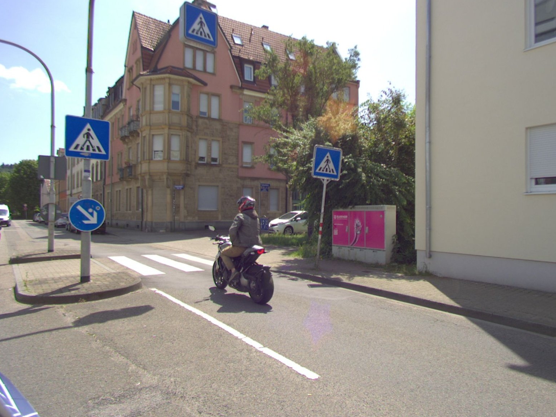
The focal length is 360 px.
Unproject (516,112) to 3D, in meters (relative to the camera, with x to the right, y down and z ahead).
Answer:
(4.74, -1.85, 7.00)

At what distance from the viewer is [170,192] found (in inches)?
1002

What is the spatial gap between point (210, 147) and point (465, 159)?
70.9 ft

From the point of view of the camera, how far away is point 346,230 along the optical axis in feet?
35.0

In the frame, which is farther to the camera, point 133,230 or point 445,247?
point 133,230

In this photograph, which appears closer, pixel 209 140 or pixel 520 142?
pixel 520 142

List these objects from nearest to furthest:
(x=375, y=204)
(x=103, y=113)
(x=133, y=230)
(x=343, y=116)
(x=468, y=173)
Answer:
(x=103, y=113), (x=468, y=173), (x=375, y=204), (x=343, y=116), (x=133, y=230)

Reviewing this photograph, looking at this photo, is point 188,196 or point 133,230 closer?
point 133,230

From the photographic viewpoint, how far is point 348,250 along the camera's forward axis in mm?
10616

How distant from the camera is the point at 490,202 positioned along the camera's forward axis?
290 inches

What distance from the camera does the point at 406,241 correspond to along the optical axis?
397 inches

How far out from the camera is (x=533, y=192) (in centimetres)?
676

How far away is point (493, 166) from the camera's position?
7311 mm

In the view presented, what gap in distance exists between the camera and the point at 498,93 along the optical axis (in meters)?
7.22

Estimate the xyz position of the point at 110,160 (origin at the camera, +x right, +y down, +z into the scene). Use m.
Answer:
(-16.08, -4.45, 34.91)

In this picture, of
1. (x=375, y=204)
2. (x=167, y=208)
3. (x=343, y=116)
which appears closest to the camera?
(x=375, y=204)

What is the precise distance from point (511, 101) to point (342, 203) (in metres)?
5.04

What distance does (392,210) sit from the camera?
388 inches

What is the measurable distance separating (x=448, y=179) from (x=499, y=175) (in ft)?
3.51

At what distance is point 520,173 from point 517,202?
0.55 meters

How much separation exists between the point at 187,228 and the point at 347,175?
48.0ft

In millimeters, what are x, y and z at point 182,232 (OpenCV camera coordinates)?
(-5199, 1293, 19741)

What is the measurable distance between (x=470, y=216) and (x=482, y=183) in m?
0.73
